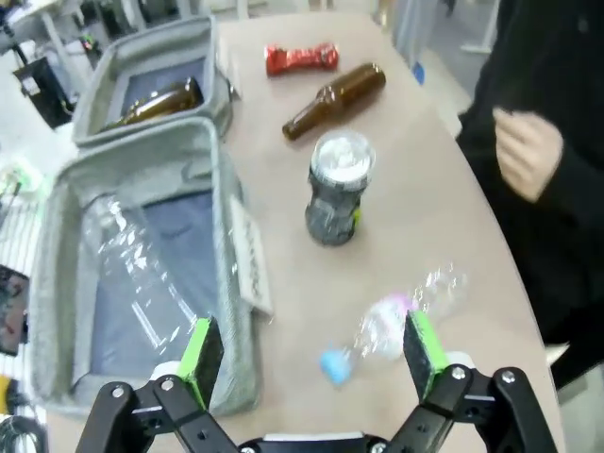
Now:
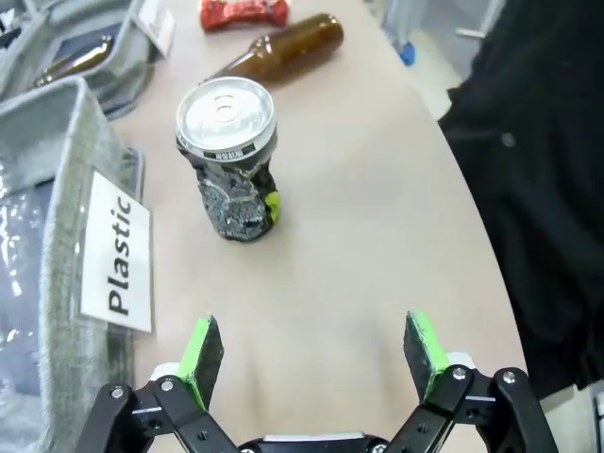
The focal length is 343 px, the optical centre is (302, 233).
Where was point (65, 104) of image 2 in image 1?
[182, 139]
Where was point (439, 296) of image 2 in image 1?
[473, 278]
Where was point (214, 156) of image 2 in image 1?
[342, 186]
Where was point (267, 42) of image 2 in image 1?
[331, 91]
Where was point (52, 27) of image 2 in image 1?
[119, 63]
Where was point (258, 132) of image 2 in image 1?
[367, 169]
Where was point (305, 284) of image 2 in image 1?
[382, 273]
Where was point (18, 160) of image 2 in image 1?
[122, 186]
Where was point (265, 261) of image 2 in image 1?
[352, 259]
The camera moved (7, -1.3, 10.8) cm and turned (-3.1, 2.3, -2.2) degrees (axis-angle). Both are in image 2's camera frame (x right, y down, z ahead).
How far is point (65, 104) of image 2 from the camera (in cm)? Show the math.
Match in image 1: (182, 139)
Lens distortion: too large to triangulate
Depth: about 24.7 cm
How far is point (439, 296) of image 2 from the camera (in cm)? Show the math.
Match in image 1: (473, 278)
Lens distortion: too large to triangulate
Depth: about 26.8 cm
